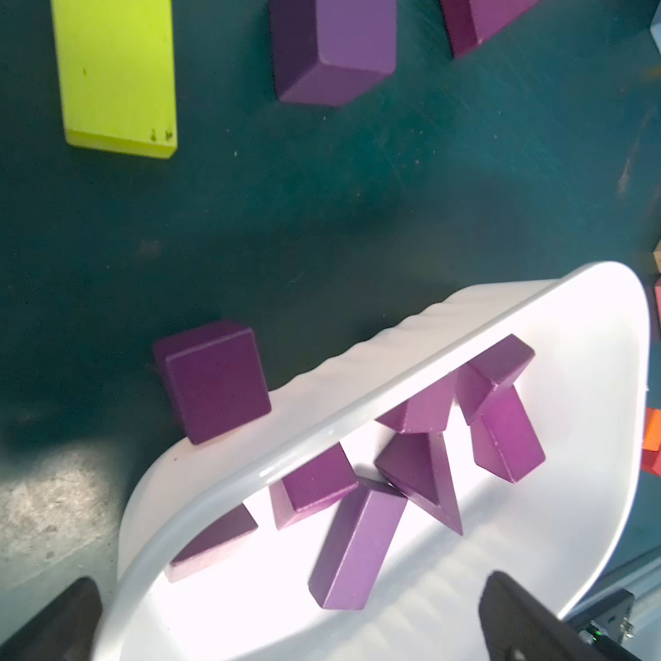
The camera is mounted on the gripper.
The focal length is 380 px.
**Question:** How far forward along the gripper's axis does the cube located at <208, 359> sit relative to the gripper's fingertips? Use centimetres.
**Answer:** 4.3

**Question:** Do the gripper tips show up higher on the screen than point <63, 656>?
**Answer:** Yes.

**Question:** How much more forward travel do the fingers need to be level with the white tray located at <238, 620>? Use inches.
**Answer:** 1.8

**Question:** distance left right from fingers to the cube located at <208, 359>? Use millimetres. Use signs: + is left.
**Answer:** 25

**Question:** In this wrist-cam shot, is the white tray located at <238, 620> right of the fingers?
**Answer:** No.

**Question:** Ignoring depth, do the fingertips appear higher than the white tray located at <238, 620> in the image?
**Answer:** Yes.

